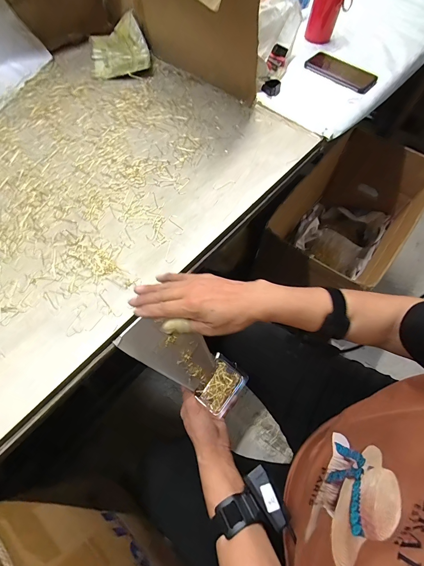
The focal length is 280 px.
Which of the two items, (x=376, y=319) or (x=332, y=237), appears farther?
(x=332, y=237)

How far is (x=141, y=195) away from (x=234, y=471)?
46.0 centimetres

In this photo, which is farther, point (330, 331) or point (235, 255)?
point (235, 255)

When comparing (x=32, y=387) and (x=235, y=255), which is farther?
(x=235, y=255)

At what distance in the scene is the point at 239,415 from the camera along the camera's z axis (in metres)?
1.02

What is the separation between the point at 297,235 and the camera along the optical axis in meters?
1.29

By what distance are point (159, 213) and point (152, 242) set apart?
0.06 m

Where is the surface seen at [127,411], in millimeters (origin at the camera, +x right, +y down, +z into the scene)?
(-257, 392, 857)

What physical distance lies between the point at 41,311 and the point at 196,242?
247 millimetres

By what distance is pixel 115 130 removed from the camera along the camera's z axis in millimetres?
577

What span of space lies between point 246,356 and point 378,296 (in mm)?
271

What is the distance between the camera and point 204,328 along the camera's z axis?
12.96 inches

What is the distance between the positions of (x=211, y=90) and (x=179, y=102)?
0.09 meters

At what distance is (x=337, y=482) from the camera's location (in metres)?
0.31

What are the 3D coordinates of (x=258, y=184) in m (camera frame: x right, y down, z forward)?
(0.085, -0.181, 0.517)

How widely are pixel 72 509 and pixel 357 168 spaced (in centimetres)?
129.4

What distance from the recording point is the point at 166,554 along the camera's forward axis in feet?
1.88

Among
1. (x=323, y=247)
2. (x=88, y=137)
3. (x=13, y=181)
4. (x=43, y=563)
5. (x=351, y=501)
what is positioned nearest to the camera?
(x=351, y=501)

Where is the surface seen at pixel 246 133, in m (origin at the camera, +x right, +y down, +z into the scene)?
(0.072, -0.305, 0.576)

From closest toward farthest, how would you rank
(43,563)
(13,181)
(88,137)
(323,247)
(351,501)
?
1. (351,501)
2. (43,563)
3. (13,181)
4. (88,137)
5. (323,247)

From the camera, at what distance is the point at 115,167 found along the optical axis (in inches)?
20.80

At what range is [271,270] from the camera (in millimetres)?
879

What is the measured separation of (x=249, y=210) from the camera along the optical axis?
0.49 metres
